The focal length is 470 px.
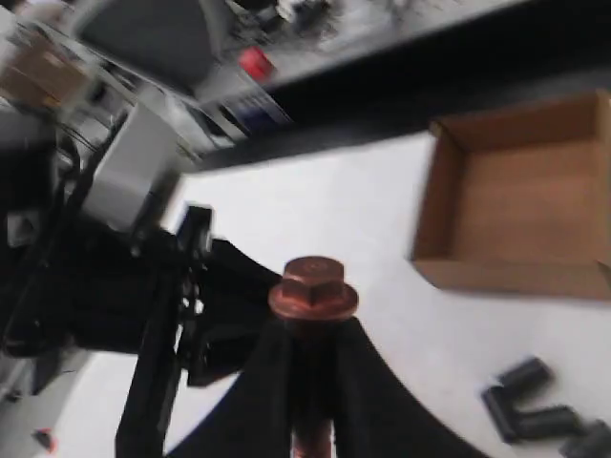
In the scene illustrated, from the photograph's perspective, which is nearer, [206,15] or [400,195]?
[400,195]

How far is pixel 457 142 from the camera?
19.37 inches

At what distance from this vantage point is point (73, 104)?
1.782 meters

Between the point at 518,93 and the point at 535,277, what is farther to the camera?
the point at 518,93

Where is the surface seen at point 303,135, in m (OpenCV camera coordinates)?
(-0.008, -0.112, 0.722)

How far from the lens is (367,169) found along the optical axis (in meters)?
0.581

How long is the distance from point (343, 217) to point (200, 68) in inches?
30.86

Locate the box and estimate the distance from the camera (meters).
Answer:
[516, 278], 0.371 meters

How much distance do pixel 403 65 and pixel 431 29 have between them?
0.063m

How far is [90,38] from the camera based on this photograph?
1.099 metres

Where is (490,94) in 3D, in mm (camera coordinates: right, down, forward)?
(202, -126, 523)

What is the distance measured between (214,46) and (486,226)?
0.857 metres

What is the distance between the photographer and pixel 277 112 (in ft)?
2.512

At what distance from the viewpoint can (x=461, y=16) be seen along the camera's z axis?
0.532m

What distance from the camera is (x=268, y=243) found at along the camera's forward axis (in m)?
0.626

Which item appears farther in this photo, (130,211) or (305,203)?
(305,203)

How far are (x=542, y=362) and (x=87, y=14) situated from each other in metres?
1.091

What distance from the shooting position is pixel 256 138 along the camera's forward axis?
0.814 metres

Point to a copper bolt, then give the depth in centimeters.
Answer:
(312, 292), 9.4 centimeters
